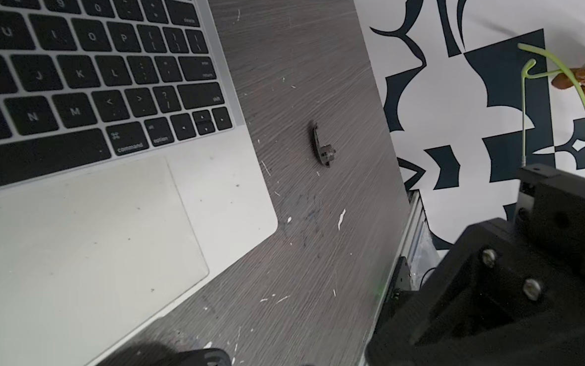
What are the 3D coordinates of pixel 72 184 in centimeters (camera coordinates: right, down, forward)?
(-11.1, 0.1, 19.6)

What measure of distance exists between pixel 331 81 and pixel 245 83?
0.603 ft

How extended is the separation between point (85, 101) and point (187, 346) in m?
0.16

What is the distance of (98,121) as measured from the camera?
210 mm

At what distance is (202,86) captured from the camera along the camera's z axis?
10.80 inches

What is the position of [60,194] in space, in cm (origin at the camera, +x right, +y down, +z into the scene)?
(-11.4, 0.6, 19.1)

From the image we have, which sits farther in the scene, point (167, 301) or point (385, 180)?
point (385, 180)

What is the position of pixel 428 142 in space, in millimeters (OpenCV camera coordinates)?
(301, -84, 693)

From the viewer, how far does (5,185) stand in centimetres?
17.5

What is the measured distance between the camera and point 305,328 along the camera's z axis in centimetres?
34.5

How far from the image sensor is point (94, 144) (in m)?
0.21

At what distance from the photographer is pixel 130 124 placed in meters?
0.23

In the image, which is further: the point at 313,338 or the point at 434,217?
the point at 434,217

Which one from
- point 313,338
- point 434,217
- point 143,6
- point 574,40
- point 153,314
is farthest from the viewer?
point 434,217

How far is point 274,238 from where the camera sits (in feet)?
1.07

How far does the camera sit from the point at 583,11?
1.564ft

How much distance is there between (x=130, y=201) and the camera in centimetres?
21.8

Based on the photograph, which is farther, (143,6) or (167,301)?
(143,6)

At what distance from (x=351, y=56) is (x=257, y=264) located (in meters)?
0.38

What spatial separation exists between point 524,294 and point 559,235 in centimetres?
2.6

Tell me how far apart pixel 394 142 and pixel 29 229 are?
668mm

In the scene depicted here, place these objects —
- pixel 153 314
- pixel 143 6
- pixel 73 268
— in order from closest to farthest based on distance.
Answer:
pixel 73 268 → pixel 153 314 → pixel 143 6

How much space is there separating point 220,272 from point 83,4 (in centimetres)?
17.4
